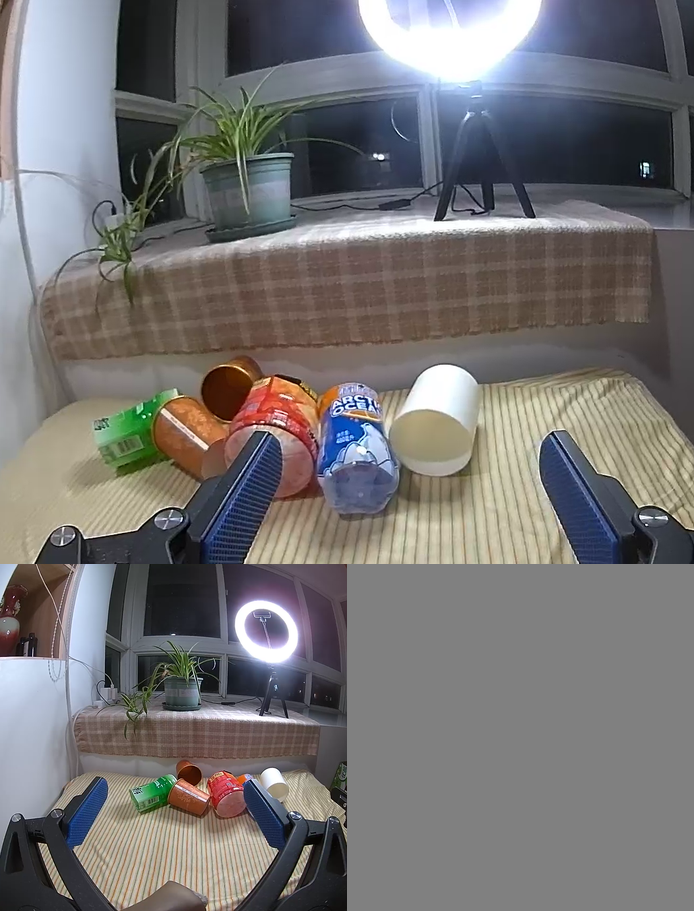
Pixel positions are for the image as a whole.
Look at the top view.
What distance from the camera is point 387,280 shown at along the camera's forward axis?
18.10 inches

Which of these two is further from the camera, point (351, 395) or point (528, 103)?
point (528, 103)

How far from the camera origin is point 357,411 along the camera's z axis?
339mm

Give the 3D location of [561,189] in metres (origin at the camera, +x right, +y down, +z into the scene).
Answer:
(0.639, -0.301, 1.093)

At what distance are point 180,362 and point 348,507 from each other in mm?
355

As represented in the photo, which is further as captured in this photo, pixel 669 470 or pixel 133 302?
pixel 133 302

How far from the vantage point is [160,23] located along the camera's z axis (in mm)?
994

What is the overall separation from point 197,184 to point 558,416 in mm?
1158

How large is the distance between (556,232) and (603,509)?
0.41m

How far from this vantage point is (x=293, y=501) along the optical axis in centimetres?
31.5

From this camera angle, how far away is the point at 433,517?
0.27 metres

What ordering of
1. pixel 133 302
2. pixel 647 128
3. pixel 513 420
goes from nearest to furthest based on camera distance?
pixel 513 420 → pixel 133 302 → pixel 647 128

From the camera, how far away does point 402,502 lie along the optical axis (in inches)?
11.60

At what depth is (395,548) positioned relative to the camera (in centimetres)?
24.9

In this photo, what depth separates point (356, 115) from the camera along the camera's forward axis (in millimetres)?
1153

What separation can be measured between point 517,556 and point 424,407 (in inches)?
5.52

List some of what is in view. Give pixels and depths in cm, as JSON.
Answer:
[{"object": "blue bottle", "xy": [355, 450], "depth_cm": 28.3}]

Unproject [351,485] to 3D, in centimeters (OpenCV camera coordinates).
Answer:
(0.0, 15.0, 27.6)
